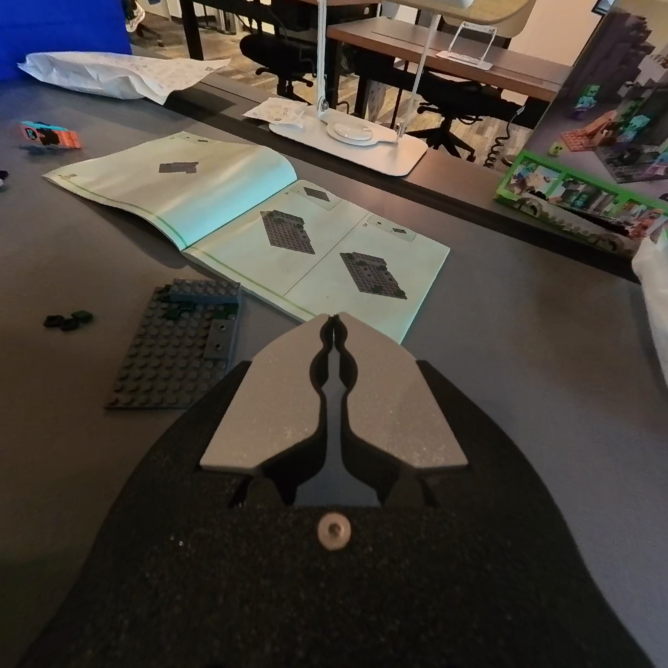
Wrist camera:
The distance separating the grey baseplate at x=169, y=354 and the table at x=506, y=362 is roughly 0.249 meters.
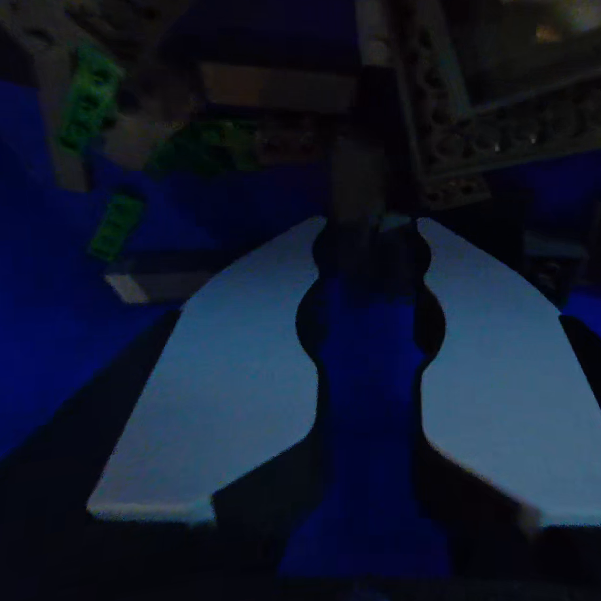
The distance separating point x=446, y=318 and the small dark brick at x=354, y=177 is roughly 0.041 meters.
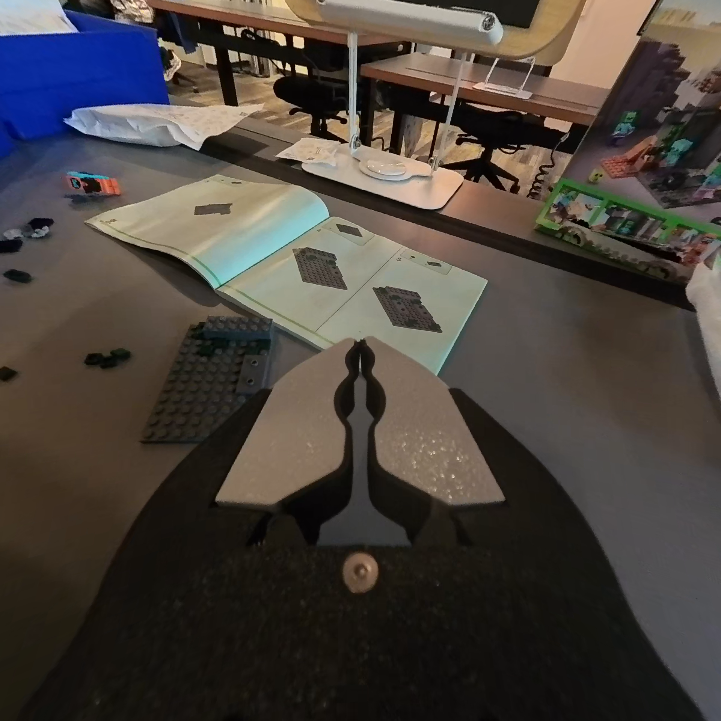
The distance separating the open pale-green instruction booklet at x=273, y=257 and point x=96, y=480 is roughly 0.222 meters.
